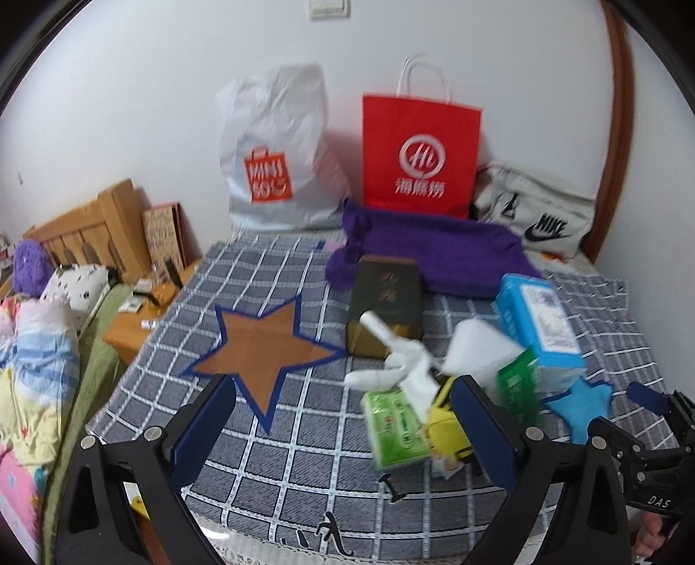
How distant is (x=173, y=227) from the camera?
0.672 m

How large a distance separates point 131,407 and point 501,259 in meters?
0.623

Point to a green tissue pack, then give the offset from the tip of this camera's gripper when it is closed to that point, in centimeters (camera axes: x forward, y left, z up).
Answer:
(393,427), offset (7.9, -4.3, -7.4)

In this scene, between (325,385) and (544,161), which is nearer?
(325,385)

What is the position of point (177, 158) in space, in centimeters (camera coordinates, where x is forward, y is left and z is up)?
(57.1, 47.4, 40.8)

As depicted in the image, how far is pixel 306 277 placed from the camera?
0.412 meters

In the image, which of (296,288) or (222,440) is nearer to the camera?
(222,440)

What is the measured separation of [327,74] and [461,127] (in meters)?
0.309

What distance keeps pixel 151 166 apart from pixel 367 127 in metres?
0.659

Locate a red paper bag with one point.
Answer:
(419, 152)

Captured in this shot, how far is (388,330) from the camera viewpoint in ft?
0.790

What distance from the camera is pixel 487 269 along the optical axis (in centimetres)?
42.5

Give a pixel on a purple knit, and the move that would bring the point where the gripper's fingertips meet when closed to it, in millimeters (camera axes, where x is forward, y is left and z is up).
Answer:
(434,257), offset (317, -161, 114)

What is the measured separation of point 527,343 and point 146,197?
102.5cm

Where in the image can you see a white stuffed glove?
[391, 360]

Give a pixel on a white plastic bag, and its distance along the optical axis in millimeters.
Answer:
[273, 152], 381 millimeters

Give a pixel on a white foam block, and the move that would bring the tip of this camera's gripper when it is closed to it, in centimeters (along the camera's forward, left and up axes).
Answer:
[478,347], offset (7.4, -11.5, -0.4)

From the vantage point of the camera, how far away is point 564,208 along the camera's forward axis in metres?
0.422

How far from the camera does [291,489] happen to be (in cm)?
19.2

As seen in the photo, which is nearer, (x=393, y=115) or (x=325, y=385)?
(x=325, y=385)

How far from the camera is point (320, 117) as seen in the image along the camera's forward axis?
36.3cm

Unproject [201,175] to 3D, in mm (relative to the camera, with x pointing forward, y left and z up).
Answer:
(608, 396, 353)

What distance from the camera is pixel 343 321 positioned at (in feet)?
1.120
